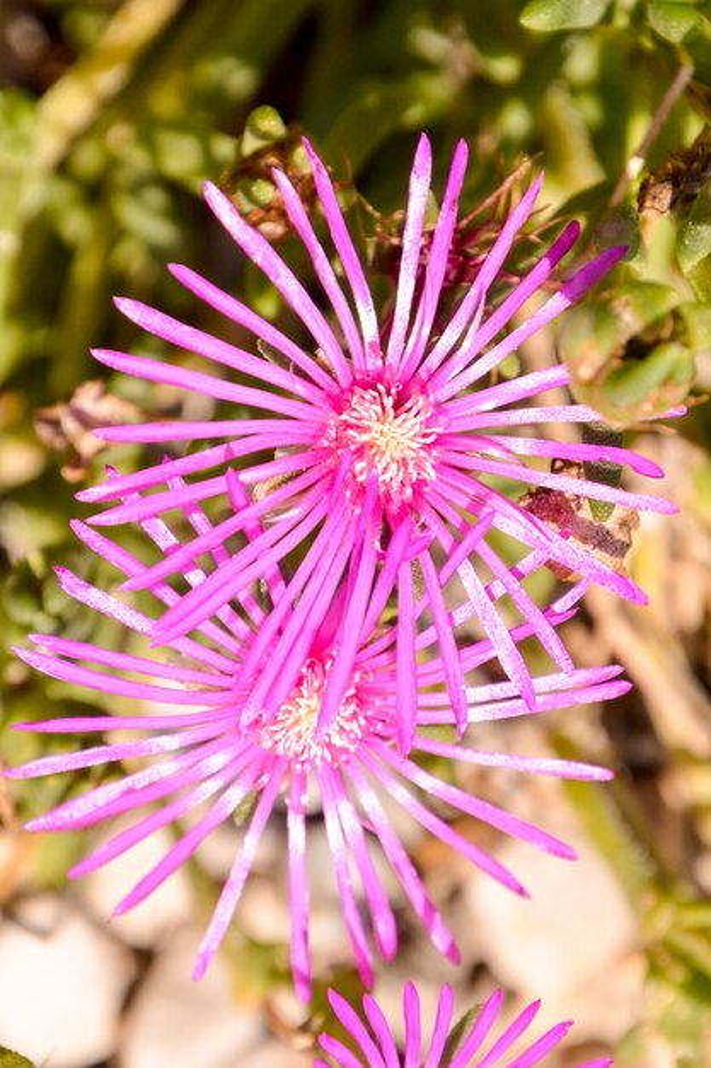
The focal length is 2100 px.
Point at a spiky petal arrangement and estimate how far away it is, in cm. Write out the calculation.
Location: (287, 746)
Opposite edges: (26, 725), (604, 777)
Size in pixels = √((604 - 26)² + (777 - 725)²) = 580 px
True size ≈ 4.4 cm
Depth = focal length · true size / size in pixels = 2100 · 4.4 / 580 = 15.9 cm
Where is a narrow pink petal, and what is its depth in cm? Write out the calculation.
Location: (353, 615)
Opposite edges: (326, 731), (374, 475)
Size in pixels = √((374 - 326)² + (731 - 475)²) = 260 px
True size ≈ 1.8 cm
Depth = focal length · true size / size in pixels = 2100 · 1.8 / 260 = 14.5 cm
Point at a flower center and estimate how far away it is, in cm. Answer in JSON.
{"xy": [387, 439], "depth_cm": 14.9}
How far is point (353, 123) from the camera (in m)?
0.173
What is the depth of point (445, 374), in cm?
14.9
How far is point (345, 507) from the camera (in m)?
0.149
